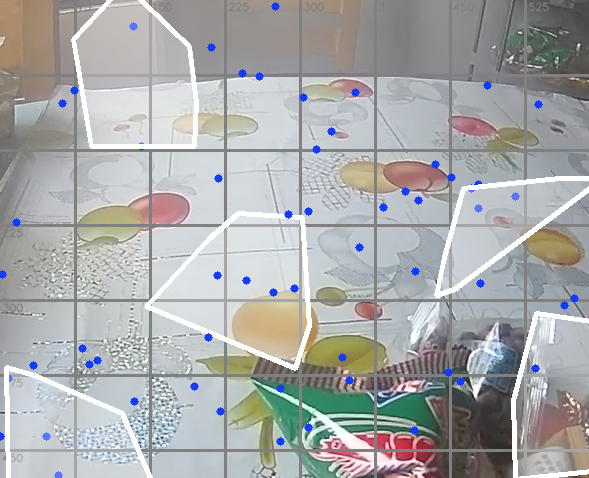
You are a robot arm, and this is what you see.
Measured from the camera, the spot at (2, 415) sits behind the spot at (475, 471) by 6.7 cm.
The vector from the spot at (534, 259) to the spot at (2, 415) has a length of 38.9 cm.
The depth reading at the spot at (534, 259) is 42.5 cm.
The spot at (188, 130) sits 57.9 cm from the camera.
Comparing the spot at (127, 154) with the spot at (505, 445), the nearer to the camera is the spot at (505, 445).
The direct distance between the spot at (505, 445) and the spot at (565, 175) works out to 37.0 cm.
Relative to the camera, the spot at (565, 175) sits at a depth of 55.2 cm.
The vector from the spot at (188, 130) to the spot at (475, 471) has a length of 46.1 cm.
